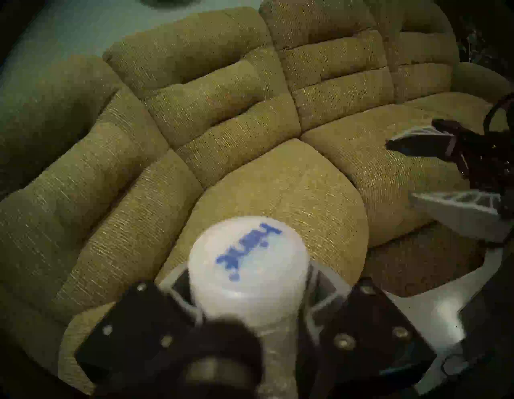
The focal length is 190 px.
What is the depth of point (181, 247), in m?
0.574
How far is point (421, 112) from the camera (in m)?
0.761
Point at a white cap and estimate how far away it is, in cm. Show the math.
Pixel: (249, 263)
Edges: (189, 257), (305, 281)
Size in the image = sqrt((305 - 189)^2 + (281 - 257)^2) = 118 px
Physical size ≈ 5.1 cm
Depth = focal length * physical size / size in the image = 190 * 5.1 / 118 = 8.2 cm
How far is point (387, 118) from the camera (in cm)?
79.3
